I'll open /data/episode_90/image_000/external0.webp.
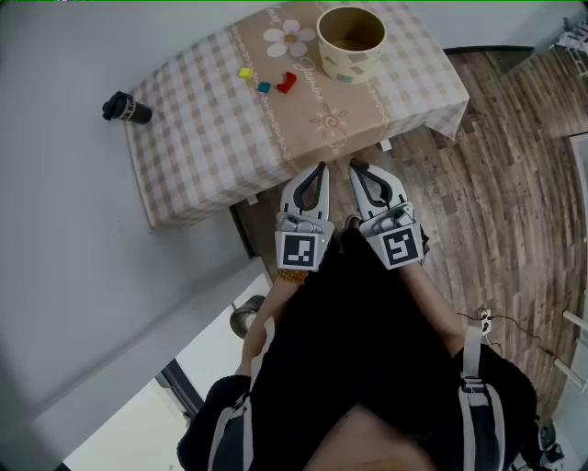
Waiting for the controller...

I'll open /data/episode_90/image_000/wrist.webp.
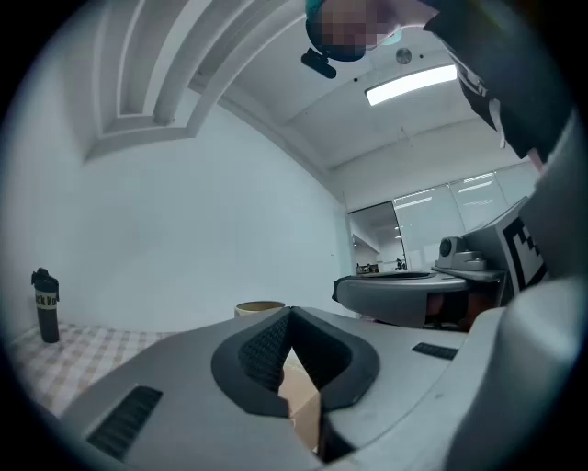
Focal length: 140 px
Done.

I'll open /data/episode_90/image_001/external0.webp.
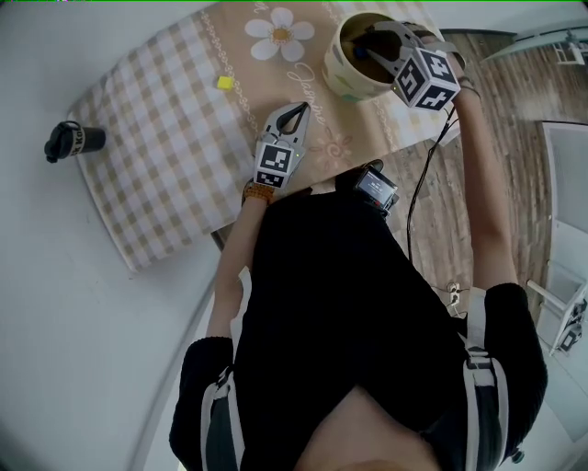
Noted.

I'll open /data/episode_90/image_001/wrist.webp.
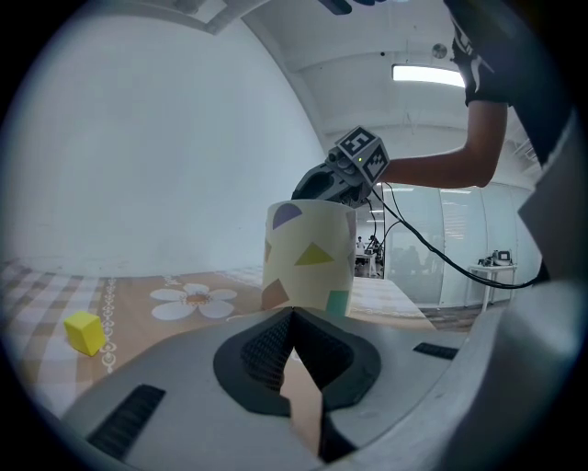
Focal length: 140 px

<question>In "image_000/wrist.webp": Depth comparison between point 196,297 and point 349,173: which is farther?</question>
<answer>point 349,173</answer>
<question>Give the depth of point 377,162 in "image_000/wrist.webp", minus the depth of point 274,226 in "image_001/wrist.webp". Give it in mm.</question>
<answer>2216</answer>
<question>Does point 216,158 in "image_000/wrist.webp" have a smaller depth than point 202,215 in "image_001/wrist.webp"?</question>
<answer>No</answer>
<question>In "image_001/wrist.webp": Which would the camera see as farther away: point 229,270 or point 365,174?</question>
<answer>point 229,270</answer>
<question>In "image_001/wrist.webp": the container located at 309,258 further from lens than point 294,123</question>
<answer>No</answer>
